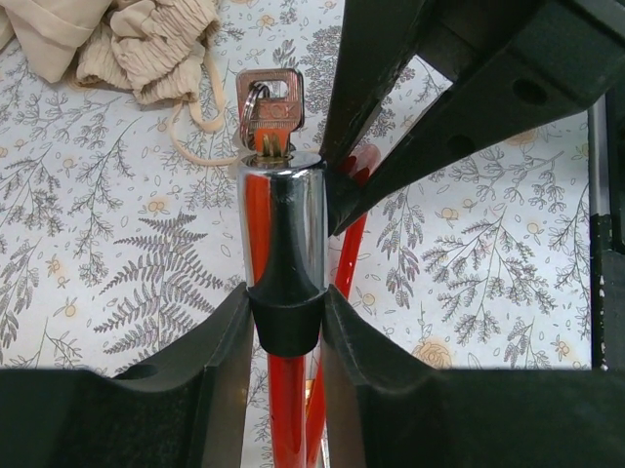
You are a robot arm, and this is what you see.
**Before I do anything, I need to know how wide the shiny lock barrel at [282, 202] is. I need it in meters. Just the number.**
0.023

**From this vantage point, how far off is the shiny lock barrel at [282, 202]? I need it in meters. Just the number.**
0.109

